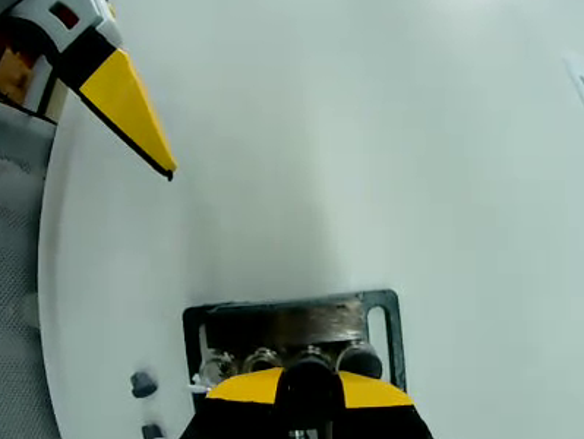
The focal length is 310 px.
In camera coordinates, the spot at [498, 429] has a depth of 0.154 m.
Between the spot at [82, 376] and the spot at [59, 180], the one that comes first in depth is the spot at [82, 376].
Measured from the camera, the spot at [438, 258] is 0.190 m away.
